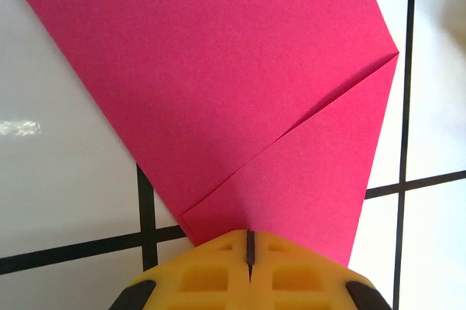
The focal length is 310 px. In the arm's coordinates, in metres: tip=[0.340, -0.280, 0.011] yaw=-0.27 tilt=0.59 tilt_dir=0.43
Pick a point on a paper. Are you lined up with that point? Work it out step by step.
Paper: pixel (205, 50)
Going straight down, the gripper lands at: (246, 243)
Error right in the image ~ -0.013 m
Error up in the image ~ 0.058 m
Image right, in the arm's axes = (cos(yaw), sin(yaw)) = (cos(-0.27), sin(-0.27)) = (0.964, -0.267)
Image up, in the arm's axes = (-sin(yaw), cos(yaw)) = (0.267, 0.964)
Move = error right * image right + error up * image up = -0.013 * (0.964, -0.267) + 0.058 * (0.267, 0.964) = (0.003, 0.059) m
New position = tip + move = (0.340, -0.280) + (0.003, 0.059) = (0.343, -0.221) m
Distance to move = sqrt(0.003**2 + 0.059**2) = 0.059 m
Lined up (within 0.02 m)? 0.059 >= 0.02, so no
